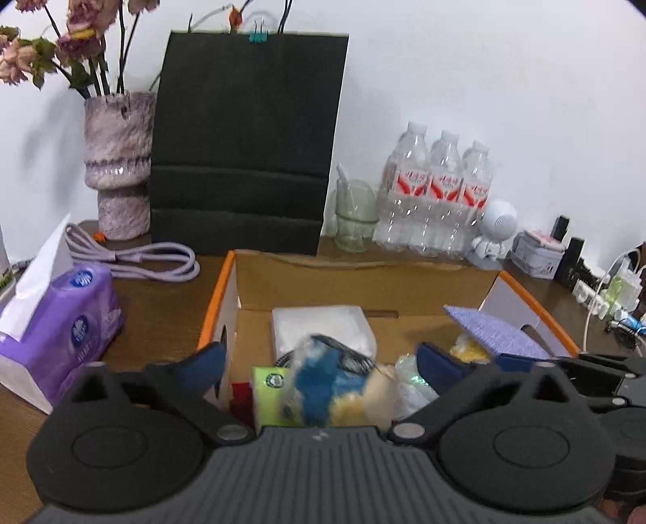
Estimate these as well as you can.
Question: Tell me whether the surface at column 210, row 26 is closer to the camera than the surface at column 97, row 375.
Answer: No

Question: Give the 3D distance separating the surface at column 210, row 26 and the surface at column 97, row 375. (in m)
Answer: 0.474

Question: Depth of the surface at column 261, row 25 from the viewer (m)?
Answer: 0.363

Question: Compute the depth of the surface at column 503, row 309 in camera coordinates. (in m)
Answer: 0.330

